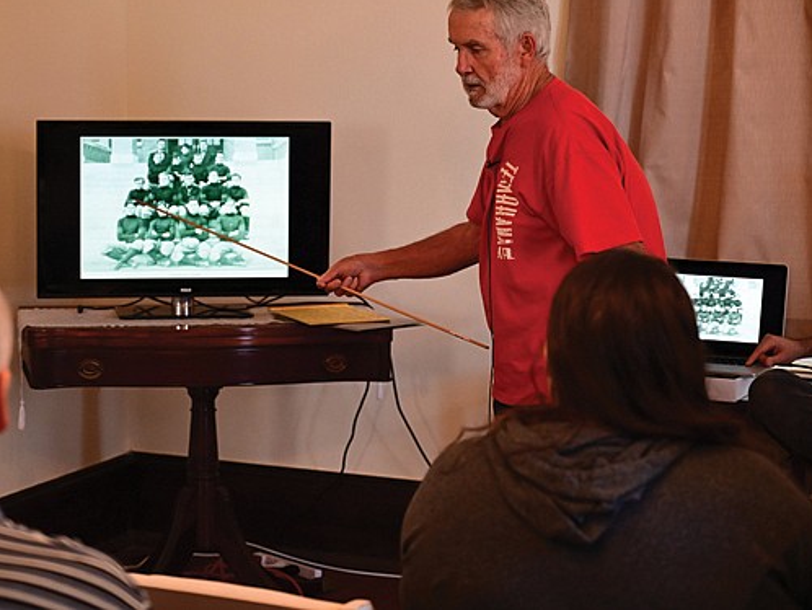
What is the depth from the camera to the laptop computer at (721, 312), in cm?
336.9
